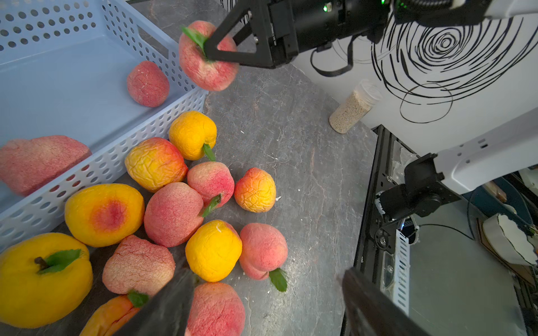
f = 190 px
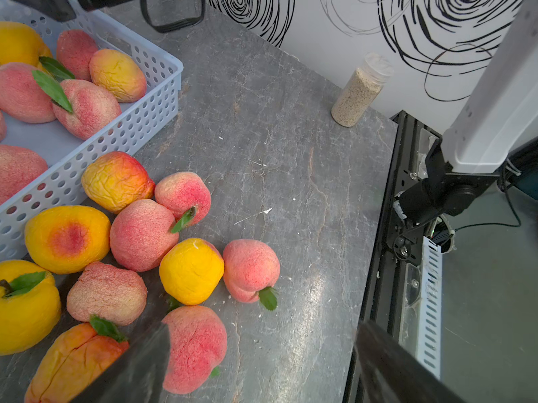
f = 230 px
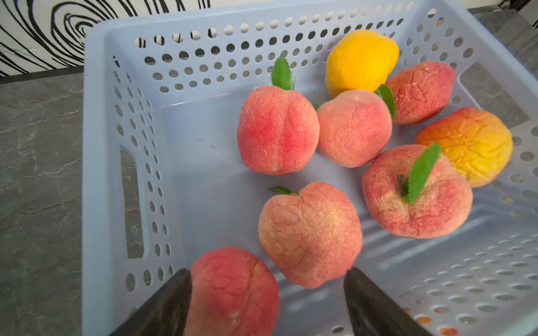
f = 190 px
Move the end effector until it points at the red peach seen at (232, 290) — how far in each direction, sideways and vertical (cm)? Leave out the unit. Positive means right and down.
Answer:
[-2.0, 1.8]
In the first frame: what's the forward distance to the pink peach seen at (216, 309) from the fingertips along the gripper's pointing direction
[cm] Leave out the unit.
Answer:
4.8
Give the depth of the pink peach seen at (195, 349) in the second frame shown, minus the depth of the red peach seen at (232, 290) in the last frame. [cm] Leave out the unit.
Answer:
9.0
